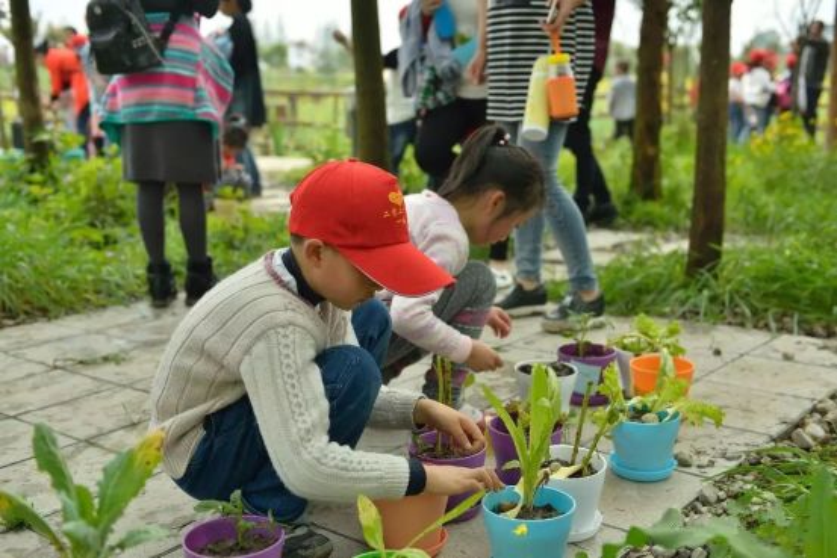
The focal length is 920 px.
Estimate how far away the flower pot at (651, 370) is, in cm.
272.5
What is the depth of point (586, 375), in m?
2.781
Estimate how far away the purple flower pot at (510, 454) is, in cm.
217.2
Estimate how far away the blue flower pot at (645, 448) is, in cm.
228.5
